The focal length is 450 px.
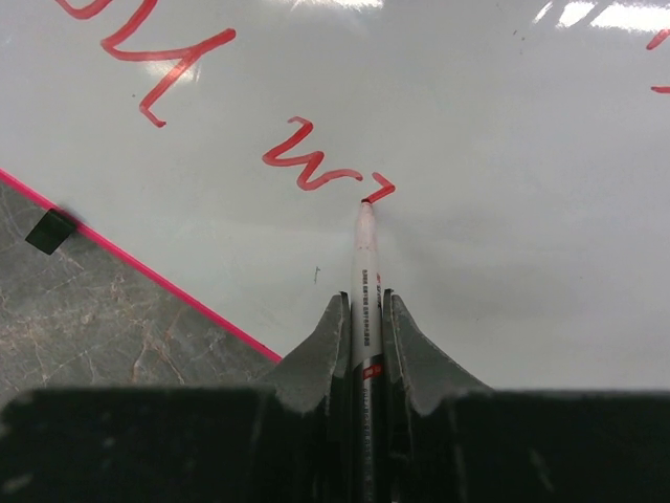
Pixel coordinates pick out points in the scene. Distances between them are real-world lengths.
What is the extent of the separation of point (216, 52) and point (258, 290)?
112mm

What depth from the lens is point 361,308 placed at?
0.391 feet

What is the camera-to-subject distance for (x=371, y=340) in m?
0.10

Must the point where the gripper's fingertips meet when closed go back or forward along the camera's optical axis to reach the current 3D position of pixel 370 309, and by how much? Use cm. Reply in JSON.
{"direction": "back", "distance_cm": 3.2}

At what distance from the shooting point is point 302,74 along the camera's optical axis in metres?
0.16

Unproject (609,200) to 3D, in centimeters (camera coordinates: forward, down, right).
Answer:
(16.0, -1.9, 10.2)

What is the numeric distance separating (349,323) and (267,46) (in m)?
0.10

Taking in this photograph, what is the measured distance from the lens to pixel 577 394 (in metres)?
0.03

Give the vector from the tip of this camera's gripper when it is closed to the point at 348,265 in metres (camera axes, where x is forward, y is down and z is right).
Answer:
(0.058, -0.011, -0.005)

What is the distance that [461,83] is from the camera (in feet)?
0.48

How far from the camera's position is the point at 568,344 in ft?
0.67

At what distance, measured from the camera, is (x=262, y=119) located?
0.565ft

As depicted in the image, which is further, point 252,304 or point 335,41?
point 252,304

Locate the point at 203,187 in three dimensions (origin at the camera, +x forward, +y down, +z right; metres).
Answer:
(0.197, -0.027, -0.055)

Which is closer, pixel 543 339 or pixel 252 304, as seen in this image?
pixel 543 339

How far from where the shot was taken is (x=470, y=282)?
0.20 meters

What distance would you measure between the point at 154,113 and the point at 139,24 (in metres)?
0.03

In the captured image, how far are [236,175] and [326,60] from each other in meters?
0.06

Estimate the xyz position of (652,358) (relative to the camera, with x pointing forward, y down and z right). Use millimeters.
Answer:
(201, 51, 151)

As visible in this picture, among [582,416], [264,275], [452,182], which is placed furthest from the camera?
[264,275]

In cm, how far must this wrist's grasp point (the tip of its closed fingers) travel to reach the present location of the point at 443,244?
5.6

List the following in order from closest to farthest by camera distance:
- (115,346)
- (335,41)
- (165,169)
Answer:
(335,41) < (165,169) < (115,346)

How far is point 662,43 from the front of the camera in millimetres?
127

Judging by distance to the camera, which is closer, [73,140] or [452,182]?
[452,182]

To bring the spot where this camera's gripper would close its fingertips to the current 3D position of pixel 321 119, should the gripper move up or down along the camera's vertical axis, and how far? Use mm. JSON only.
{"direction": "up", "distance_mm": 65}

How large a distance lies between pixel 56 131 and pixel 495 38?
0.578 feet

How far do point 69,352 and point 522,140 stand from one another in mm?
254
